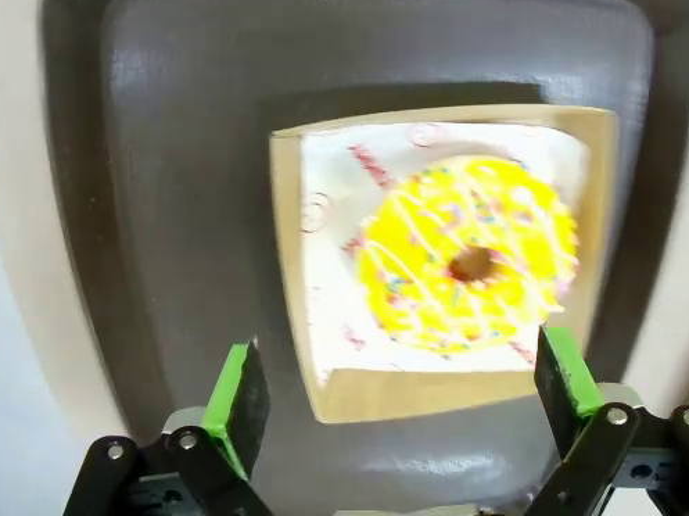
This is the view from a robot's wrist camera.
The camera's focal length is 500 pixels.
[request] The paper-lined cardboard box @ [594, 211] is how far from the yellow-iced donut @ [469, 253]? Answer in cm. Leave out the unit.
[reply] 6.0
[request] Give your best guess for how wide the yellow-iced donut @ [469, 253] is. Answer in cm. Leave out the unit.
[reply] 9.0
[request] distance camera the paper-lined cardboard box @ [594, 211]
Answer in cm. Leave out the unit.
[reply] 20.8
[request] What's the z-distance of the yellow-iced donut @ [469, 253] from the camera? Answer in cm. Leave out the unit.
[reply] 19.8
